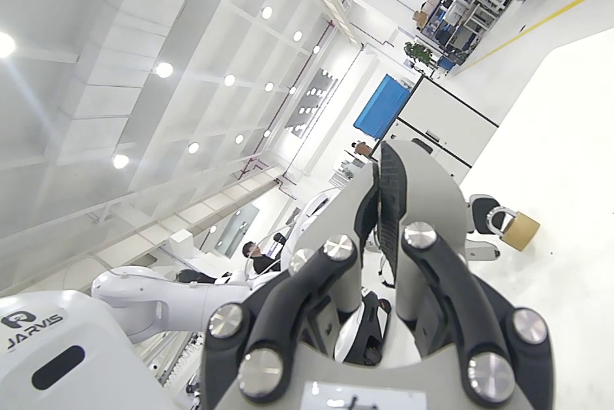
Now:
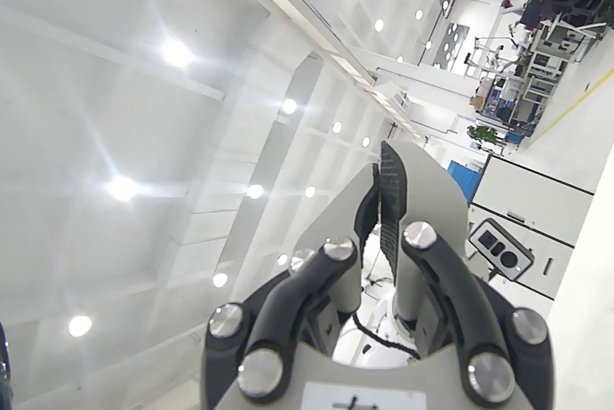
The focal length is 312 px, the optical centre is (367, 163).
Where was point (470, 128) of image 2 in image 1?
[408, 44]
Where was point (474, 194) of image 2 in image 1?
[401, 110]
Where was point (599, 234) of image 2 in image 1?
[492, 159]
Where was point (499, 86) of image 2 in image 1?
[445, 6]
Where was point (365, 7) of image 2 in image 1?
out of view
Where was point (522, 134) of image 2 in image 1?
[454, 61]
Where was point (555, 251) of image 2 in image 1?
[456, 169]
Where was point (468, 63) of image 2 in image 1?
out of view
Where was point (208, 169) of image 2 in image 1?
[109, 33]
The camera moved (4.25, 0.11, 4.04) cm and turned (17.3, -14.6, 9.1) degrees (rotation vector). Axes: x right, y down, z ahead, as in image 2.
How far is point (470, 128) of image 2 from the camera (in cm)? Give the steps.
Same point in image 1: (408, 44)
Lens distortion: small
Without the rotation = (408, 44) rotated by (-17.3, 14.6, -9.1) degrees = (475, 129)
Parallax in x = 475 - 470 = 5 px, too small to triangulate
Depth by eye: about 624.7 cm
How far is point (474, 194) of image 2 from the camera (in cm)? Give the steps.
Same point in image 1: (401, 110)
Lens distortion: small
Without the rotation = (401, 110) rotated by (-17.3, 14.6, -9.1) degrees = (483, 193)
Parallax in x = 483 - 474 = 9 px, too small to triangulate
Depth by eye: about 232.0 cm
